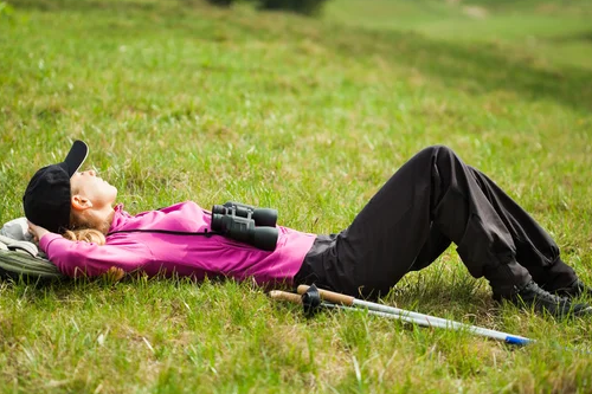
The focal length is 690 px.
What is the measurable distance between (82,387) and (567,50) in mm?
34947

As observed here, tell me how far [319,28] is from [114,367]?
1922 centimetres

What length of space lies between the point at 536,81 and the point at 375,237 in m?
14.7

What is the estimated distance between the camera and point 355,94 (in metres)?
11.7

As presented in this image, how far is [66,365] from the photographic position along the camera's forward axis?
344 centimetres

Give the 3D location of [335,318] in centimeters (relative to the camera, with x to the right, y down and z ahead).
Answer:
(23, 70, 398)

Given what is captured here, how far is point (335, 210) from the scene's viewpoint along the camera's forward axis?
604 centimetres

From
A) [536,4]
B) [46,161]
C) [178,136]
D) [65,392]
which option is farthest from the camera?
[536,4]

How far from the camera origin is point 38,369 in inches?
134

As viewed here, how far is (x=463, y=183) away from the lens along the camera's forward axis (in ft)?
13.7

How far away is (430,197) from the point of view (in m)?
4.22

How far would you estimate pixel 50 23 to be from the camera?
13233 mm

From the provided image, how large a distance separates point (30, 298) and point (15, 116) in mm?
3907

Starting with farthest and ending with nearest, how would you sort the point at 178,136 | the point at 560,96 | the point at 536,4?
the point at 536,4 → the point at 560,96 → the point at 178,136

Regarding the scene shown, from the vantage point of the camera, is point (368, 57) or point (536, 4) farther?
point (536, 4)

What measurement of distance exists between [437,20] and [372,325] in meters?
56.2

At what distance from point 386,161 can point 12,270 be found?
4642 mm

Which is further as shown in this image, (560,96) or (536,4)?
(536,4)

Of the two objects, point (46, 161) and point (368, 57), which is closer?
point (46, 161)

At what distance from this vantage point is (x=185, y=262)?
4.34 metres

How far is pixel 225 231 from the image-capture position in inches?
167

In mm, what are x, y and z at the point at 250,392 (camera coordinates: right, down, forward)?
(-213, 910, 3213)

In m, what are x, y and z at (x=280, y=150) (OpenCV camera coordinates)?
(-0.18, -0.51, 7.59)
